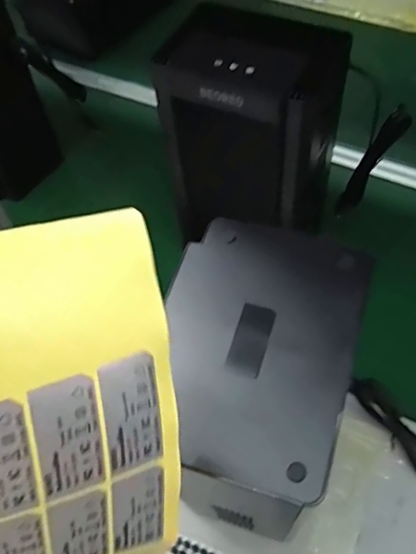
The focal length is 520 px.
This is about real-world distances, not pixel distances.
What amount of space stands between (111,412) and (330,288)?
0.734 feet

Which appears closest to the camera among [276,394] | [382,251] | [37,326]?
[37,326]

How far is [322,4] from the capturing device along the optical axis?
119.4 cm

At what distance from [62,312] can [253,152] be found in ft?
1.669

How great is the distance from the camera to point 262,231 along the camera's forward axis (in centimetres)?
41.3

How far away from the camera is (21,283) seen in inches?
7.29

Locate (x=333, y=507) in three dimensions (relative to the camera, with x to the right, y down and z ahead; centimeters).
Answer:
(15.2, 27.8, 61.5)

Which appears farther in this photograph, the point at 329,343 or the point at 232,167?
the point at 232,167

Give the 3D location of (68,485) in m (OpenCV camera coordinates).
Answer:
(-0.055, 0.083, 0.204)

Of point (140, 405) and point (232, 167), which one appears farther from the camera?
point (232, 167)

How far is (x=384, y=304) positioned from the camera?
0.984 meters

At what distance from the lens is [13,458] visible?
0.186 m

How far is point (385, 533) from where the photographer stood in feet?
1.970

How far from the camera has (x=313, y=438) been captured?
0.326m

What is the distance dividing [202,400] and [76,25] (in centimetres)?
99.6

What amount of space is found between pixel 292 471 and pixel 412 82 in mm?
970

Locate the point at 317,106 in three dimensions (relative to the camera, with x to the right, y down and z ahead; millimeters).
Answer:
(119, -186, 568)

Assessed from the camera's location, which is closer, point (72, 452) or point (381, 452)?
point (72, 452)

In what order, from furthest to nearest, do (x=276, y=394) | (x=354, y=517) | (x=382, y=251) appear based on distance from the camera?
(x=382, y=251), (x=354, y=517), (x=276, y=394)

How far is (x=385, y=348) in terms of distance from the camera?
0.992 metres

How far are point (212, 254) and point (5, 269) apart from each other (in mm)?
232

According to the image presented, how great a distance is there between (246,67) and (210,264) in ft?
0.857

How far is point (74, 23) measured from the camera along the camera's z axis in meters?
1.092
